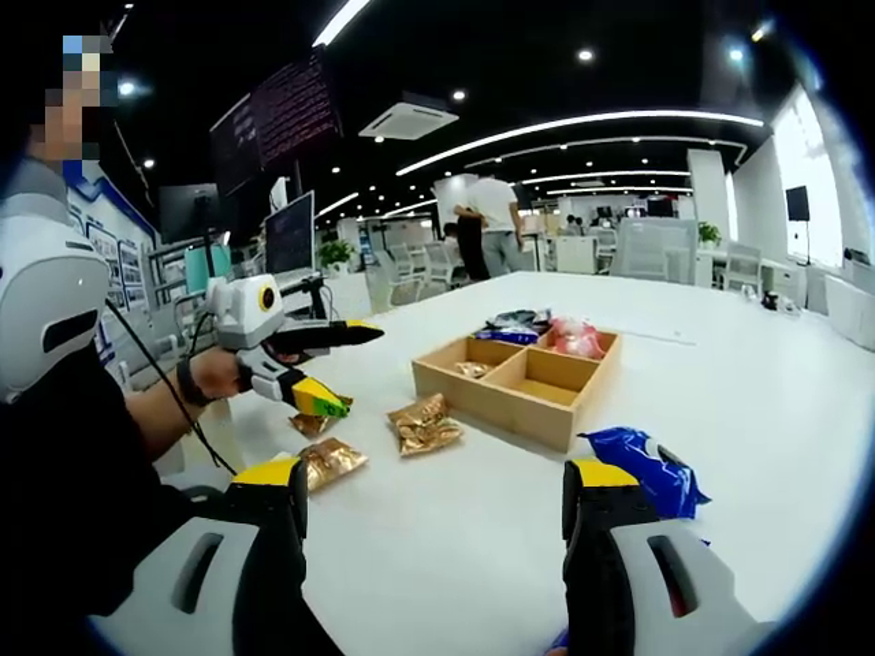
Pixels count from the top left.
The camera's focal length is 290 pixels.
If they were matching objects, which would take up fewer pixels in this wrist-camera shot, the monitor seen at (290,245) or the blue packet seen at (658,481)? The monitor
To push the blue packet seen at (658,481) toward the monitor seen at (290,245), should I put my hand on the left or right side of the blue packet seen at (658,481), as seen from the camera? Right
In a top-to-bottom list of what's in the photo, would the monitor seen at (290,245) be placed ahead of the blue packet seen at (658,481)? Yes
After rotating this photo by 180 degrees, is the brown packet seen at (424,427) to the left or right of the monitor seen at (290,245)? Left
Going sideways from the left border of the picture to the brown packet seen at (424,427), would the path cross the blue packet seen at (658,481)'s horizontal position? No
